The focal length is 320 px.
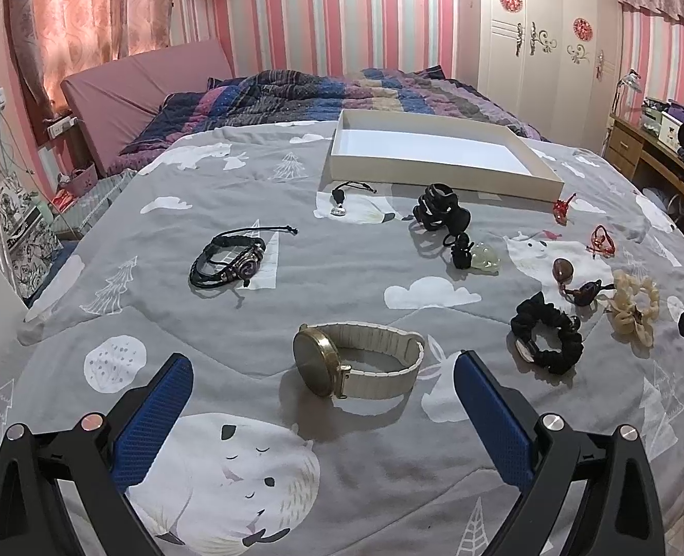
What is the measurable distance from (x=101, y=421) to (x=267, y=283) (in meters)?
0.20

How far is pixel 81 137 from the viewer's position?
40.42 inches

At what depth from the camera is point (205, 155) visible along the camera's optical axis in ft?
1.54

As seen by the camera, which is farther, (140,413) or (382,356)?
(382,356)

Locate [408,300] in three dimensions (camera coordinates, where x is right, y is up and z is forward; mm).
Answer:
(52, -18, 248)

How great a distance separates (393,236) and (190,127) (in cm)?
151.6

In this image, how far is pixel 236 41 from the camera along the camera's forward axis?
231.0 centimetres

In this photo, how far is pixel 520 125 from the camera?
1141 millimetres

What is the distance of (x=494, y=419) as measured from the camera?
0.08 meters

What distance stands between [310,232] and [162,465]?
0.24m

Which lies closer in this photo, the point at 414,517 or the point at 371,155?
the point at 414,517

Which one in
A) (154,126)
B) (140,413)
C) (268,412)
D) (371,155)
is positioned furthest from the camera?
(154,126)

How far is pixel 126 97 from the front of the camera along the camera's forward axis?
1236mm

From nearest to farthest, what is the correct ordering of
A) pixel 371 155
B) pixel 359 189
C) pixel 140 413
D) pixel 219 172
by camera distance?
1. pixel 140 413
2. pixel 359 189
3. pixel 219 172
4. pixel 371 155

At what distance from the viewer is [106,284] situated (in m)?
0.25

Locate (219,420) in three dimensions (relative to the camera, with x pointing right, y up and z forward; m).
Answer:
(-0.074, -0.089, 0.172)

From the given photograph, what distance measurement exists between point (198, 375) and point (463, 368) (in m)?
0.17

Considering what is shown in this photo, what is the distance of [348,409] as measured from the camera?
18.2cm

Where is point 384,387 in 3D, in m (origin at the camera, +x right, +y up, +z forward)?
(0.024, -0.062, 0.172)

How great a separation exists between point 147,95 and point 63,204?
2.927 feet

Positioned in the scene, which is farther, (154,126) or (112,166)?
(154,126)

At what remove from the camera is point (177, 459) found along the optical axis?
15.0 cm

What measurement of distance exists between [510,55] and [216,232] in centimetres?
274.7
